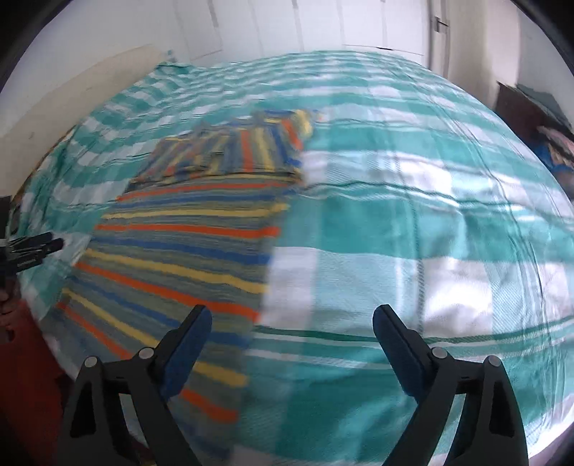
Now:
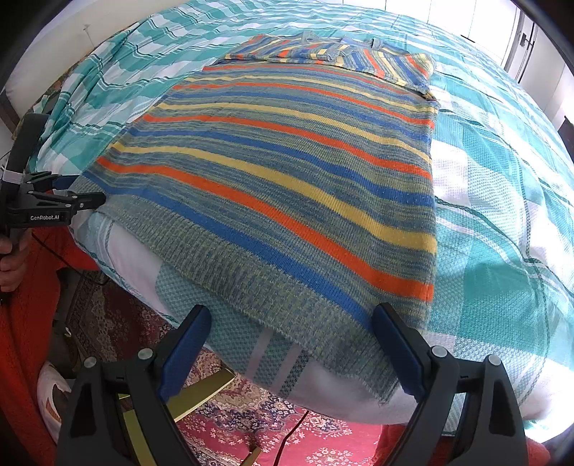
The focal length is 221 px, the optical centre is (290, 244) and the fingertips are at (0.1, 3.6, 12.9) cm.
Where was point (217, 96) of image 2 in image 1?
[118, 244]
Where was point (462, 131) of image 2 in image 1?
[322, 212]
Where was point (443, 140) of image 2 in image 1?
[289, 243]
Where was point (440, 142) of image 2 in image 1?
[284, 249]
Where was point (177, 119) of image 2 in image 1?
[96, 271]
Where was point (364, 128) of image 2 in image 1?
[206, 269]
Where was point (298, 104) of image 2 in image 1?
[163, 253]
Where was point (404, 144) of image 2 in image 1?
[234, 278]
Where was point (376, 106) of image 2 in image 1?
[224, 230]
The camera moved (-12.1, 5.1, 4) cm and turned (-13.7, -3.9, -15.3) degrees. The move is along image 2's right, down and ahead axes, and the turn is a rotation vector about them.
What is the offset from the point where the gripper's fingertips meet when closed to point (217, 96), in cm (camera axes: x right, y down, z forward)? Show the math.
In image 1: (118, 244)
Lens distortion: too large to triangulate
Depth: about 19.7 cm
Right of the camera: about -8.1 cm
Down from the camera: about -16.7 cm
Offset = (right, down, depth) - fingertips = (-8.1, -16.7, 19.7) - (0.1, 3.6, 12.9) = (-8.2, -20.3, 6.8) cm
Between the fingers? no
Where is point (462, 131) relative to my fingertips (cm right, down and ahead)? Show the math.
In image 1: (322, 212)
Lens distortion: too large to triangulate
Depth: about 15.1 cm
Right of the camera: about 17.6 cm
Down from the camera: about -11.6 cm
Offset = (right, down, depth) - fingertips = (17.6, -11.6, 15.1) - (0.1, 3.6, 12.9) = (17.5, -15.2, 2.2) cm
Between the fingers? no
